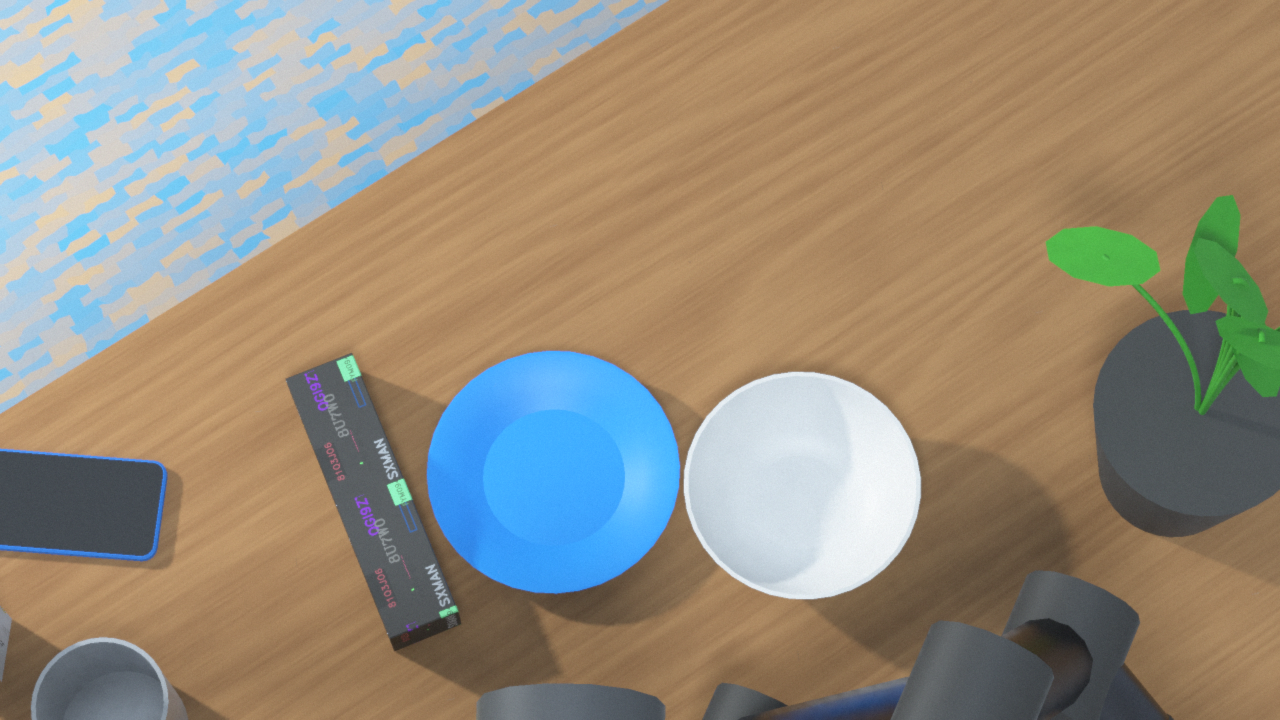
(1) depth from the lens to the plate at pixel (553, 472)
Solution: Maybe 2.09 m.
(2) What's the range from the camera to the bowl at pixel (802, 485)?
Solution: Roughly 2.08 m from the viewpoint.
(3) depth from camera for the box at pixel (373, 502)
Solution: That's 2.04 m.
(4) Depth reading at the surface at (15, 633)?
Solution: 2.05 m.
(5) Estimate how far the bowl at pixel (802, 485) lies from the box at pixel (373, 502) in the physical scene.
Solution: I'd say 0.30 m.
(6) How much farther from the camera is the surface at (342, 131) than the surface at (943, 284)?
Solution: Estimated 0.98 m.
